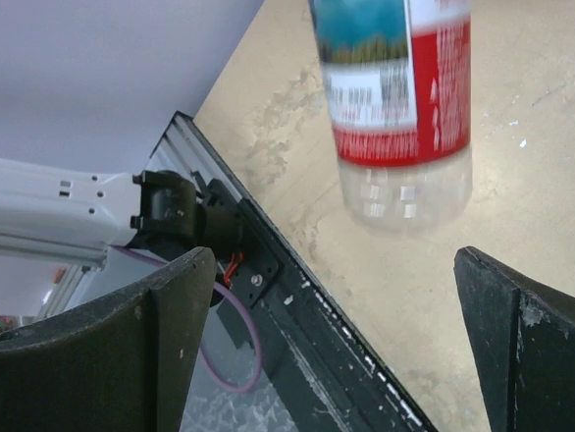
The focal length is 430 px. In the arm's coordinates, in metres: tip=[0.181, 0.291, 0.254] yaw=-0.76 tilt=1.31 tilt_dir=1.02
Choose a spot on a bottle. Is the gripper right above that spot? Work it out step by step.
Bottle: at (390, 13)
Spot straight below the gripper: (527, 311)
Error right in the picture ≈ 0.037 m, ignoring height (the point only appears left of the landing spot because of the viewpoint)
Error up in the picture ≈ 0.075 m
Picture right, in the arm's axes = (cos(yaw), sin(yaw)) = (cos(-0.76), sin(-0.76)) = (0.725, -0.689)
Picture up, in the arm's axes = (-sin(yaw), cos(yaw)) = (0.689, 0.725)
Move = error right · picture right + error up · picture up = 0.037 · (0.725, -0.689) + 0.075 · (0.689, 0.725) = (0.078, 0.029) m
New position = tip + move = (0.181, 0.291) + (0.078, 0.029) = (0.259, 0.320) m
Length of the move = √(0.078² + 0.029²) = 0.083 m
Lined up (within 0.02 m)? 0.083 ≥ 0.02, so no
